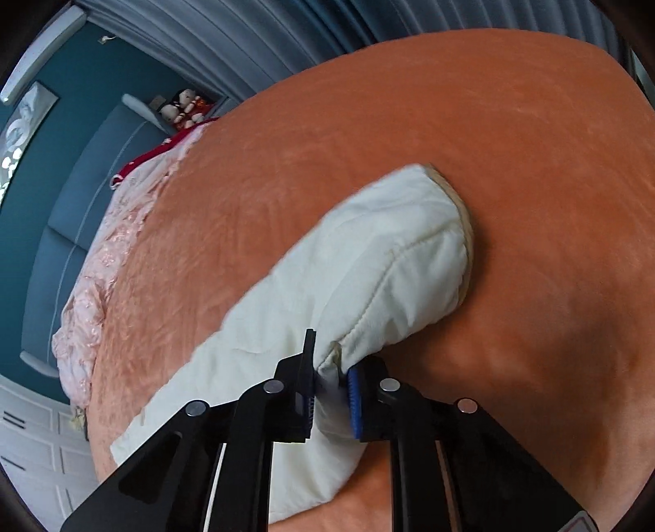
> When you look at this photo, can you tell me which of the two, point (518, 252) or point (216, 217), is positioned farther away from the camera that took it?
Point (216, 217).
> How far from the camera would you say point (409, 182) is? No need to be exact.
About 15 centimetres.
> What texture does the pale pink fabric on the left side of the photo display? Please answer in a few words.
Ruffled and crinkled
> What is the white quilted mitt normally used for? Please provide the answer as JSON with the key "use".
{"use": "protecting the hand from heat when handling hot items"}
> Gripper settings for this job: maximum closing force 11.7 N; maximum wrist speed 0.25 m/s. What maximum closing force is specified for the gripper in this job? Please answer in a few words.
11.7 N
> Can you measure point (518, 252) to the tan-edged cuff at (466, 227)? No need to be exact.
About 4 centimetres.
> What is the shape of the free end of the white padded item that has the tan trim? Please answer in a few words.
Rounded, curved edge
